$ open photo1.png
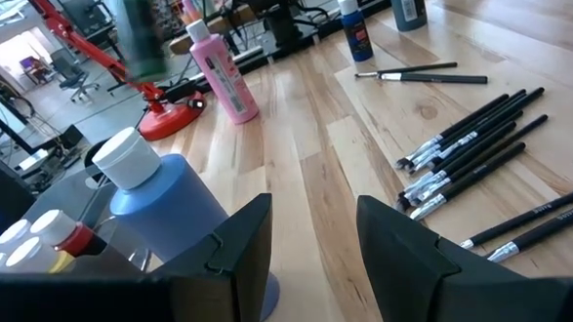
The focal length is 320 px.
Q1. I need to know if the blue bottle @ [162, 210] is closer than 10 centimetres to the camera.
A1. No.

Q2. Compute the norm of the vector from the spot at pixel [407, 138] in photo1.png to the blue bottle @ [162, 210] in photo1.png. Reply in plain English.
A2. Around 25.4 centimetres.

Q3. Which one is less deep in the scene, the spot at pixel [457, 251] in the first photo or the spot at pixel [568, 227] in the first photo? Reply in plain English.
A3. The spot at pixel [457, 251] in the first photo, it seems.

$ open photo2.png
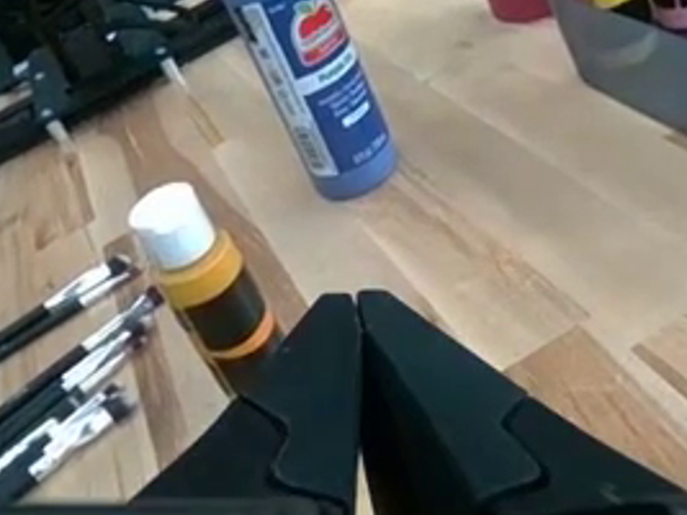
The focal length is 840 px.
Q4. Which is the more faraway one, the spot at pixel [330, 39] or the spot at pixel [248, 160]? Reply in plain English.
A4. My answer is the spot at pixel [248, 160].

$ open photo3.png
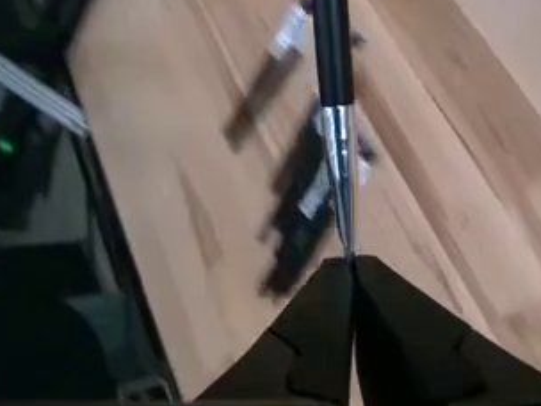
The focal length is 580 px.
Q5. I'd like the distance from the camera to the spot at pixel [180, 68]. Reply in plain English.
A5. That's 52.9 centimetres.

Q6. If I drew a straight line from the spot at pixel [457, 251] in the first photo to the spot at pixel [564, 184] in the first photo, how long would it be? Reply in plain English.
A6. Around 22.3 centimetres, point to point.

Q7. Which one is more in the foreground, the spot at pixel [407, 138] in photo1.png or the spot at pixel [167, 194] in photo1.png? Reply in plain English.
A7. The nearer one is the spot at pixel [167, 194] in photo1.png.

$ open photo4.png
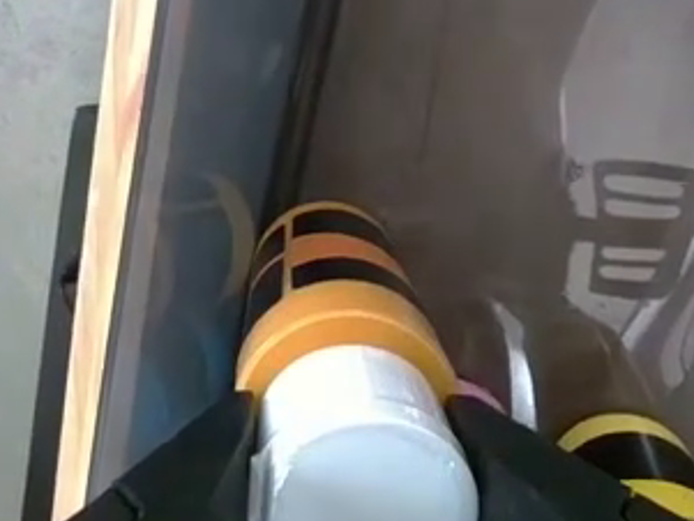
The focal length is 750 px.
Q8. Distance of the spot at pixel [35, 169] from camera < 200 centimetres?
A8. Yes.

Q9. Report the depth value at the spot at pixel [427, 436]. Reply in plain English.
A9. Approximately 8.4 centimetres.

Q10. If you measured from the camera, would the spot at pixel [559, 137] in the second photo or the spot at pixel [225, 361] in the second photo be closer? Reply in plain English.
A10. Closer: the spot at pixel [225, 361] in the second photo

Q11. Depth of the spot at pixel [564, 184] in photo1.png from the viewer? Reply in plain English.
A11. Estimated at 22.0 centimetres.

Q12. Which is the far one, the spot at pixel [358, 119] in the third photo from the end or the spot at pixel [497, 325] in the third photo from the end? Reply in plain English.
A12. The spot at pixel [358, 119] in the third photo from the end is the more distant one.

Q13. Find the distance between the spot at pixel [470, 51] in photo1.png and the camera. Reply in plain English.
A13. 40.5 centimetres or so.

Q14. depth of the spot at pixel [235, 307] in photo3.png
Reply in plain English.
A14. Roughly 48.0 centimetres from the viewpoint.

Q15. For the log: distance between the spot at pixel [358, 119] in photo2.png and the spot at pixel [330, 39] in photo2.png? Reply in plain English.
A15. They're about 4.6 centimetres apart.

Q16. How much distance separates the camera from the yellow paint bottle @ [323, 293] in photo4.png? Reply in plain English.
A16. Close to 11.2 centimetres.

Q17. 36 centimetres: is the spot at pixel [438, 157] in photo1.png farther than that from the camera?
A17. No.

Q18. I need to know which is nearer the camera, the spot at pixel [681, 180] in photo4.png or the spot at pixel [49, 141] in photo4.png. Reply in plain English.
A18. Closer: the spot at pixel [681, 180] in photo4.png

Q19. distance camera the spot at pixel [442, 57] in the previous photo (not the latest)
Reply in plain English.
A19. It's about 32.7 centimetres away.

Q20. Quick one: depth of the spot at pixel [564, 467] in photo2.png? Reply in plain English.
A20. It's about 6.4 centimetres away.

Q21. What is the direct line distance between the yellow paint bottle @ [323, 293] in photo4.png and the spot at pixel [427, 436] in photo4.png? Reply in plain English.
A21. roughly 3.4 centimetres

